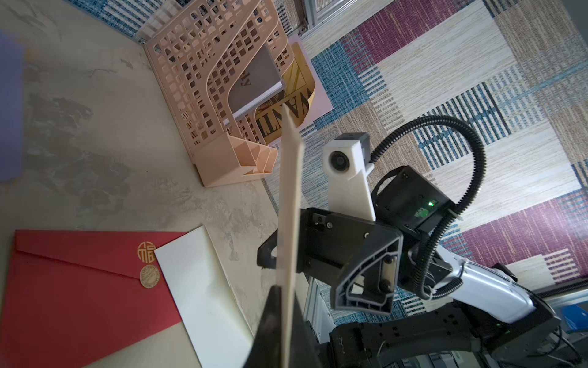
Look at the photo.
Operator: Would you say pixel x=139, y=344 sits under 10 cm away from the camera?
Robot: Nope.
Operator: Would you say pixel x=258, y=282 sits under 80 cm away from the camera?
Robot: Yep.
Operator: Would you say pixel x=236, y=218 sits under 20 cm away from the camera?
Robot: Nope.
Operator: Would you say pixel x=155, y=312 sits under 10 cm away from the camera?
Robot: Nope.
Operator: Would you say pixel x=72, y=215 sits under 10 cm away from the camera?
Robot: Nope.
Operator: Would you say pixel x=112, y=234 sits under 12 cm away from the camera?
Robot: Nope.
